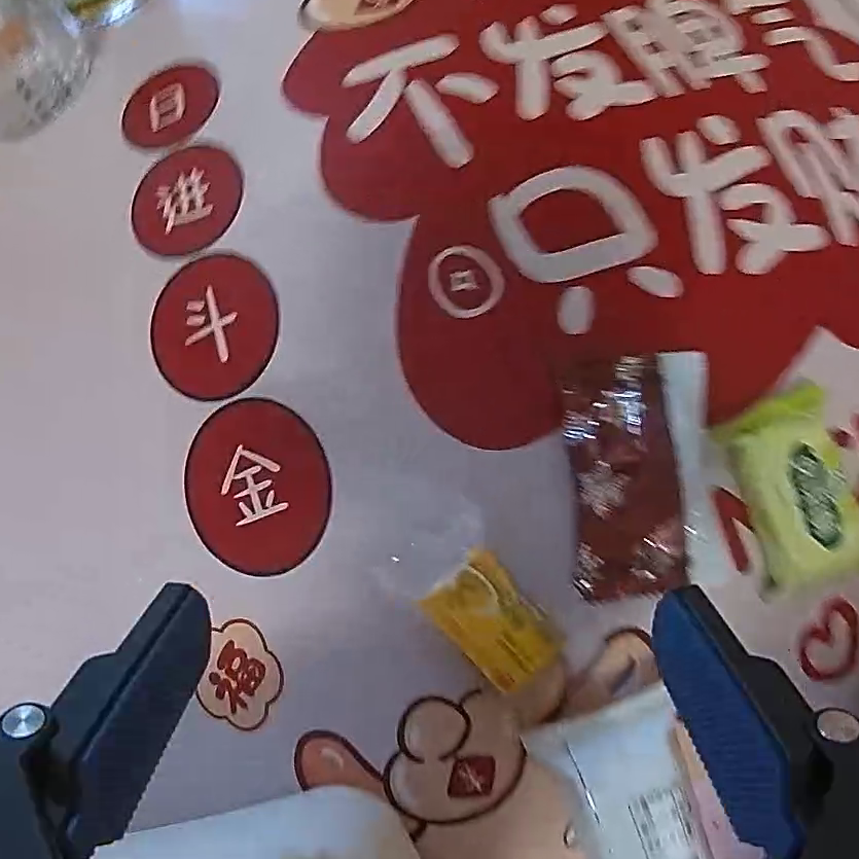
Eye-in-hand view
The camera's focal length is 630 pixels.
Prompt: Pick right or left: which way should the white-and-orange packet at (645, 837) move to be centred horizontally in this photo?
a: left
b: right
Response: a

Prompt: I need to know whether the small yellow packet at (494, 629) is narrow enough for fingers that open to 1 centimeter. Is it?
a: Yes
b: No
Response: b

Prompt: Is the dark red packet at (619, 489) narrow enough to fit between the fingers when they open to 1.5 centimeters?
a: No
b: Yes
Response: a

